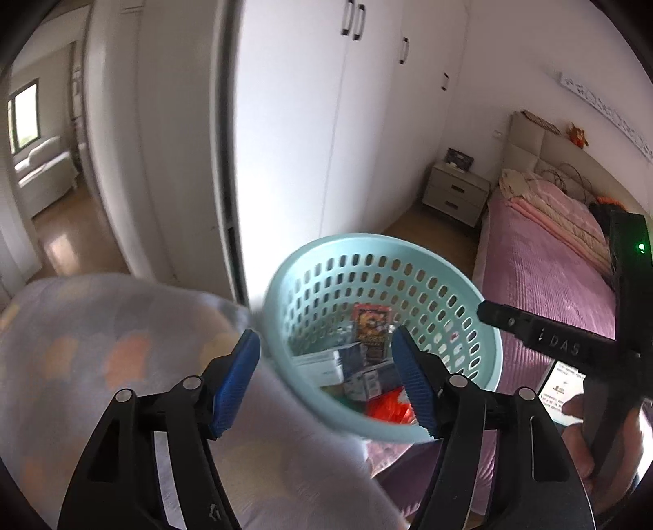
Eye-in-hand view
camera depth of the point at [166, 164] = 21.9 inches.
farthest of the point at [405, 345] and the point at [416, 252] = The point at [416, 252].
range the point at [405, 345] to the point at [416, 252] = 10.2 inches.
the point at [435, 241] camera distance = 64.7 inches.
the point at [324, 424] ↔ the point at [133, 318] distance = 6.9 inches.
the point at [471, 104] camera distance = 57.2 inches.
